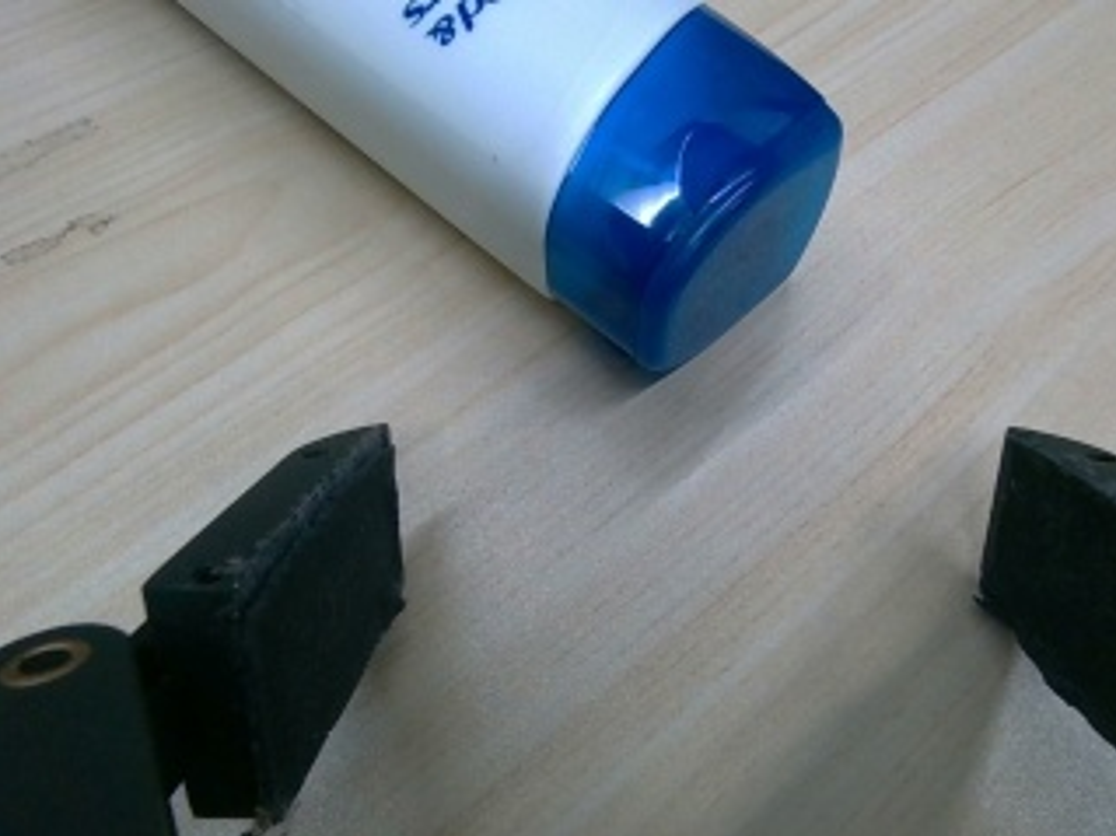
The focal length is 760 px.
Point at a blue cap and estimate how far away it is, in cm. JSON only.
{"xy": [694, 187], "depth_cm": 9.6}
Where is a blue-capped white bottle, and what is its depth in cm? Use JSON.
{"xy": [596, 127], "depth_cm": 9.8}
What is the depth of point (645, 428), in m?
0.116
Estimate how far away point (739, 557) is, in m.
0.107
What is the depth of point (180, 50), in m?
0.157
